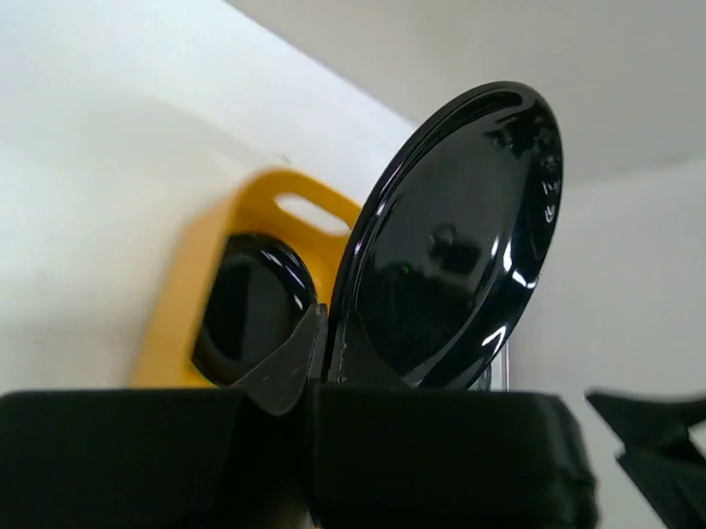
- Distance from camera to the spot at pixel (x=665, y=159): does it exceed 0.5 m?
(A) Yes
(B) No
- A
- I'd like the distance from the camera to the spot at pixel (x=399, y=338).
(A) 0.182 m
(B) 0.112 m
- A
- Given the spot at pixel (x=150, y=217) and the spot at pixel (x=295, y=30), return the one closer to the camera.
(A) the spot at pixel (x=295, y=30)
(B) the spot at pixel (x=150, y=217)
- B
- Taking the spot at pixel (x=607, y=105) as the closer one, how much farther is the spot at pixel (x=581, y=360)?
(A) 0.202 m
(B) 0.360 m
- A
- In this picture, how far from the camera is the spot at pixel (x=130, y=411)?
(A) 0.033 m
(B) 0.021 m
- A
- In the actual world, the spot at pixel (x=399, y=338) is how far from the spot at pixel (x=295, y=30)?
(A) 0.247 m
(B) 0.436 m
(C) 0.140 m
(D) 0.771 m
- B
